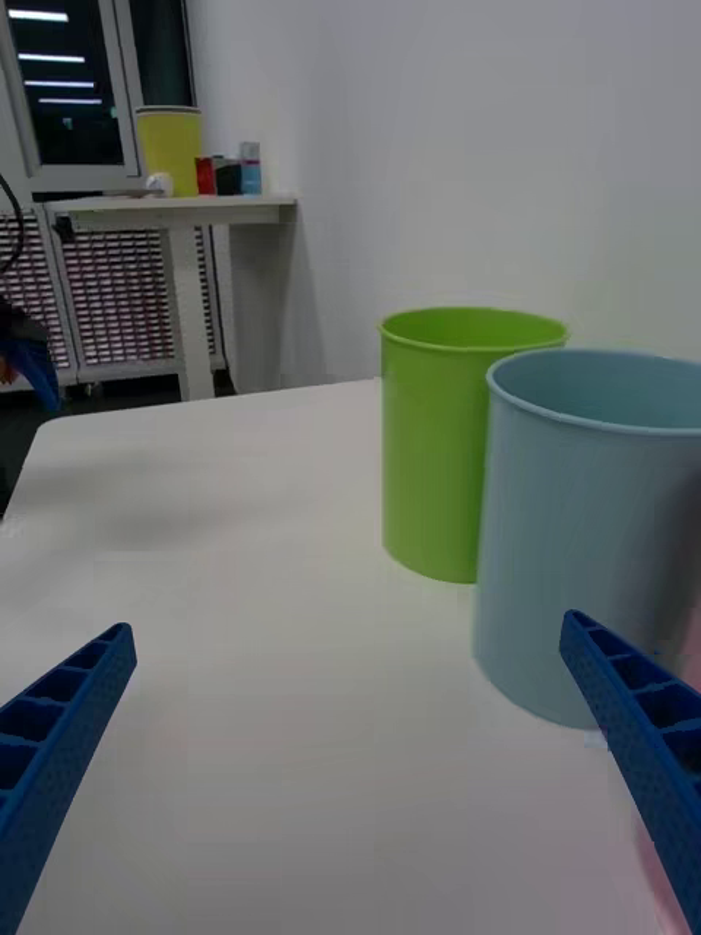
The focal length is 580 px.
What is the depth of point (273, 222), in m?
1.67
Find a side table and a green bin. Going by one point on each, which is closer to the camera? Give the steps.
Side table: pixel (168, 221), depth ≈ 151.8 cm
Green bin: pixel (454, 439), depth ≈ 46.7 cm
Depths: 46.7 < 151.8
Closer to the camera: green bin
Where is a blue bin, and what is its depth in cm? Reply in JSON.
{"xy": [600, 541], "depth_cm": 32.0}
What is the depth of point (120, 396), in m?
3.61
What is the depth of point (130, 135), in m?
3.29
